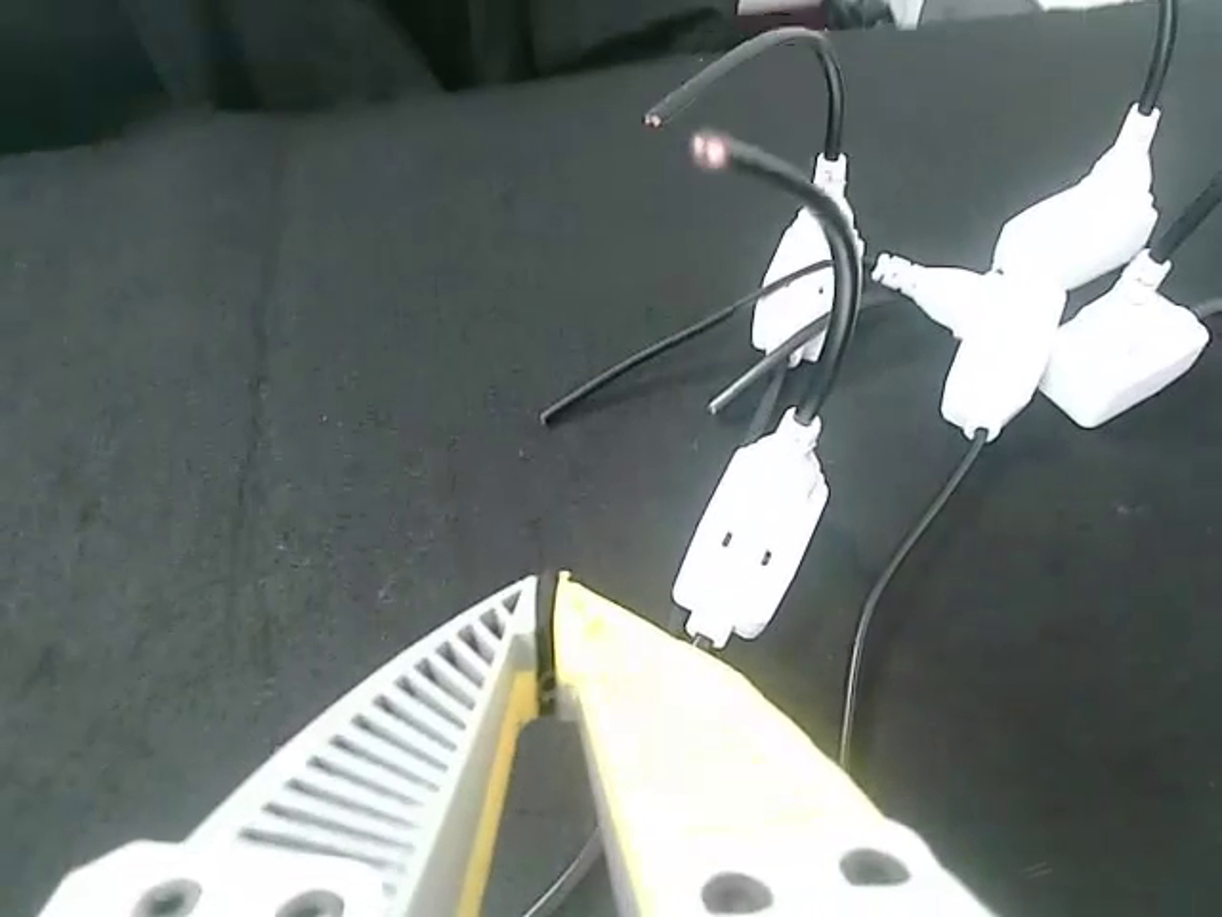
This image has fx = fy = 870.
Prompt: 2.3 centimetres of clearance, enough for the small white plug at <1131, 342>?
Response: No.

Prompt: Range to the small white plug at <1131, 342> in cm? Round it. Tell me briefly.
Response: Roughly 28 centimetres from the viewpoint.

